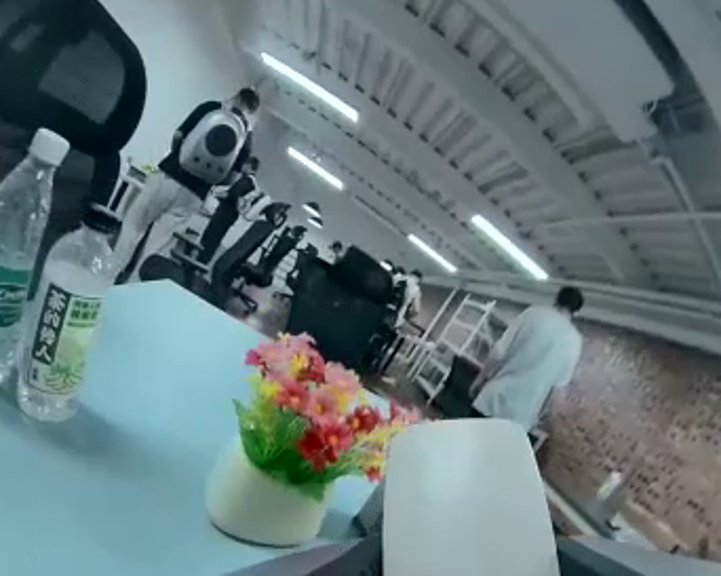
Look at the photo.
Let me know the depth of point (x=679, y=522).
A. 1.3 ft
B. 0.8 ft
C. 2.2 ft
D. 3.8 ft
D
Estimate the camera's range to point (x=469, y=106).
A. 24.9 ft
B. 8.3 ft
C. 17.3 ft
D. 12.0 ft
B
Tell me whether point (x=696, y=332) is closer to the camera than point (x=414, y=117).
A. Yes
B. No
A
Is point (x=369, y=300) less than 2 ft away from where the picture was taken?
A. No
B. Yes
A
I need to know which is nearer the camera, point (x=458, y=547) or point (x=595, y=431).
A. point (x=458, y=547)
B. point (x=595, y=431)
A
